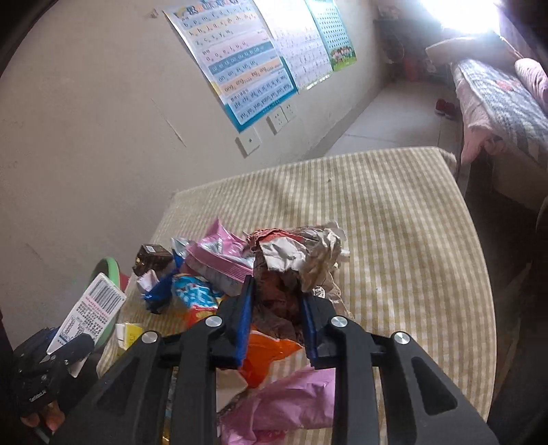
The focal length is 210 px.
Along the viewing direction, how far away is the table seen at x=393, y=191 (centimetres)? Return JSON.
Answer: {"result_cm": 22.6}
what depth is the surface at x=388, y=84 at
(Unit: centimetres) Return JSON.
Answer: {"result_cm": 146.4}
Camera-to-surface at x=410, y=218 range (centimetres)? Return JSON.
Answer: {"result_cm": 19.6}
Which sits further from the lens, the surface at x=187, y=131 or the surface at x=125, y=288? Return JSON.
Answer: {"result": "surface at x=187, y=131"}
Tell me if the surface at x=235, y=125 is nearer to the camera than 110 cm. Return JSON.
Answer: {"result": true}
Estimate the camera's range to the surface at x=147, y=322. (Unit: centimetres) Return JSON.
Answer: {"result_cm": 25.5}
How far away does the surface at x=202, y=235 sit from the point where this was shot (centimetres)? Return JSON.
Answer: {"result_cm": 32.3}
